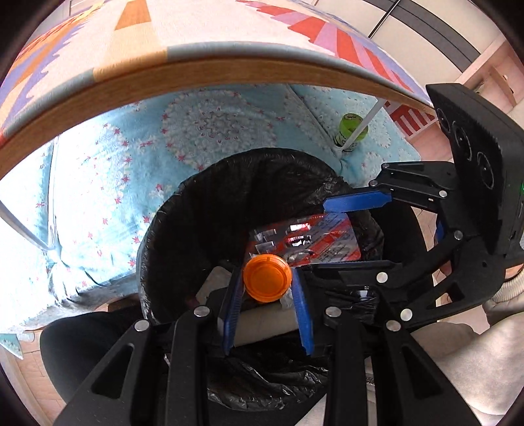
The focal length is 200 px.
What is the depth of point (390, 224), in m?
0.306
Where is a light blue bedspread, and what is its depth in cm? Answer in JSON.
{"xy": [108, 183], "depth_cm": 25.3}
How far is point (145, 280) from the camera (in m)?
0.114
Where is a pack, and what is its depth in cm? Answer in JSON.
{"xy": [310, 238], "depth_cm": 15.6}
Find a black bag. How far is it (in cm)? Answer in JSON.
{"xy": [196, 210], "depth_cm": 16.4}
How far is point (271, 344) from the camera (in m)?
0.229
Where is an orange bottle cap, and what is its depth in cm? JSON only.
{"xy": [266, 278], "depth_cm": 12.4}
